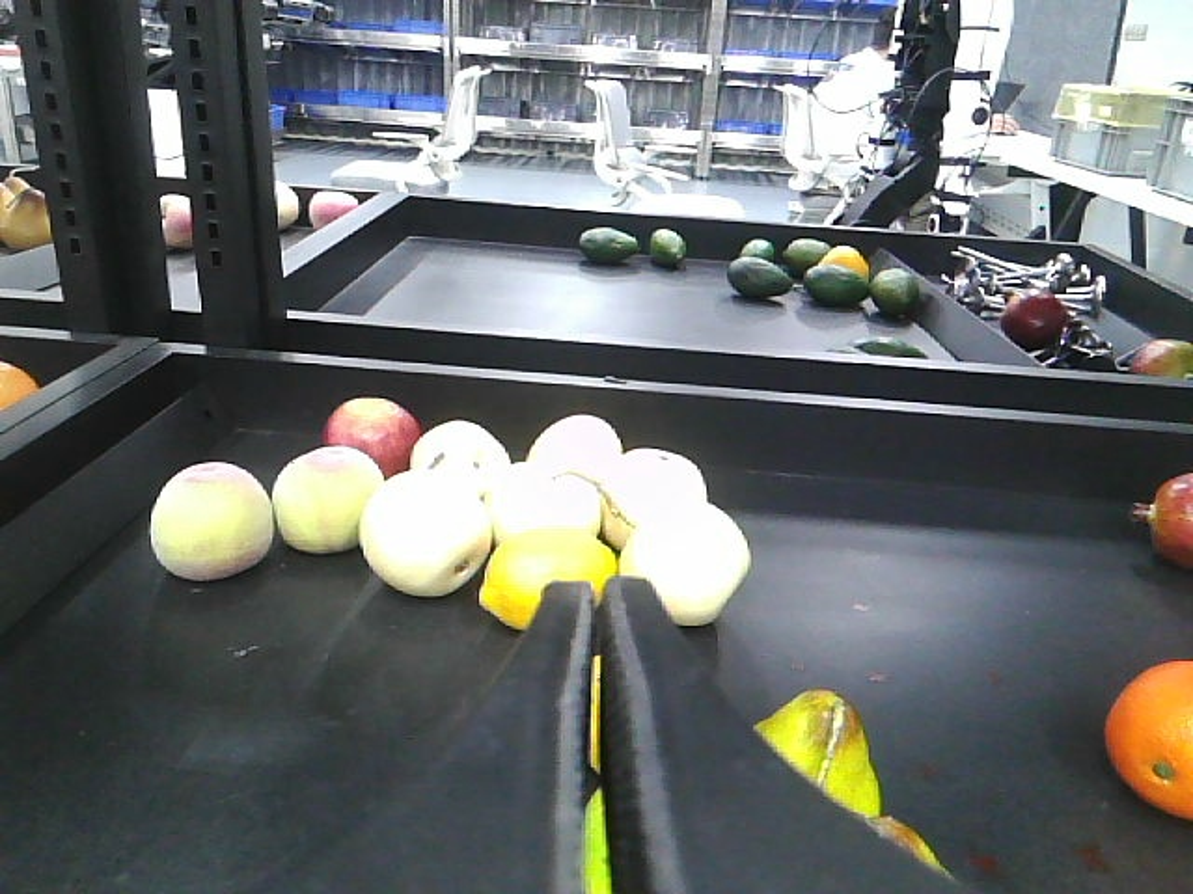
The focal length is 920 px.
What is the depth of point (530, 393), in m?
0.822
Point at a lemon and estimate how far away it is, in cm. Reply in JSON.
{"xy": [528, 559], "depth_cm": 57.4}
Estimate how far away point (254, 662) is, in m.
0.549
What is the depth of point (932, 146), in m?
2.376
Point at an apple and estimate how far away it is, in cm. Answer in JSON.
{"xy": [213, 513], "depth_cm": 60.2}
